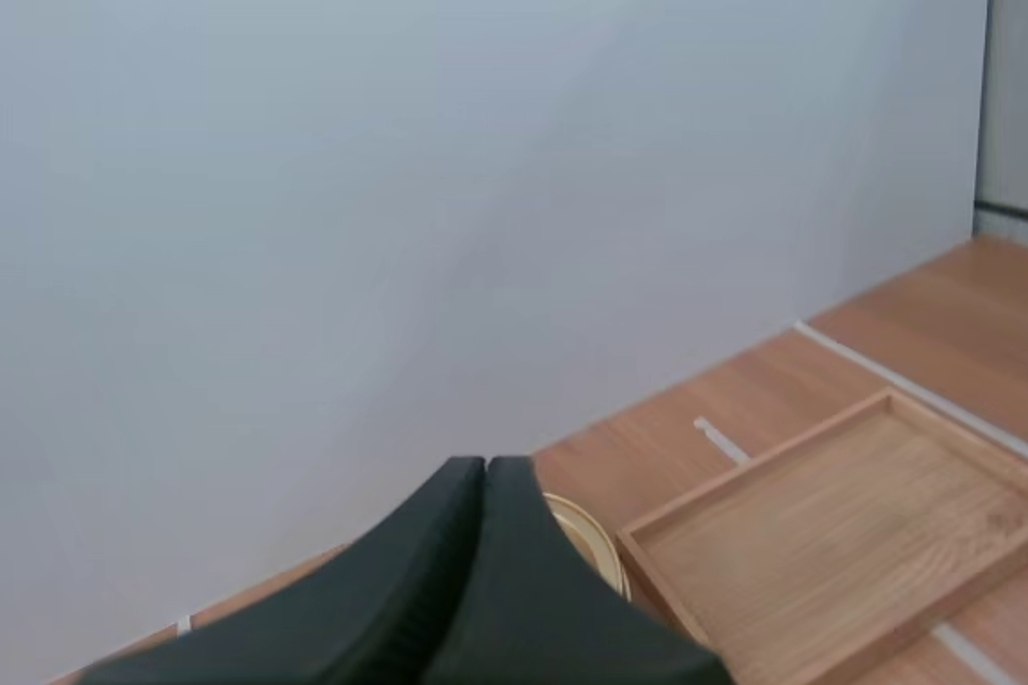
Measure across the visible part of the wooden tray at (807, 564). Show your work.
Actual span ≈ 16.4 cm
Edge pixels: (795, 439), (921, 632)
Span in the image = √((921 − 795)² + (632 − 439)²) = 230 px
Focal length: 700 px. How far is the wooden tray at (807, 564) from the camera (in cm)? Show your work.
Depth = focal length × actual span ÷ span in the image = 700 × 16.4 ÷ 230 = 49.9 cm
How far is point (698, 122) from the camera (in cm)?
56.7
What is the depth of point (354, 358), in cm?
52.2
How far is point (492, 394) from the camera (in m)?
0.59
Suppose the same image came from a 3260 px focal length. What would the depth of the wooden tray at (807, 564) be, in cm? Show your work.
Depth = focal length × actual span ÷ span in the image = 3260 × 16.4 ÷ 230 = 232.5 cm
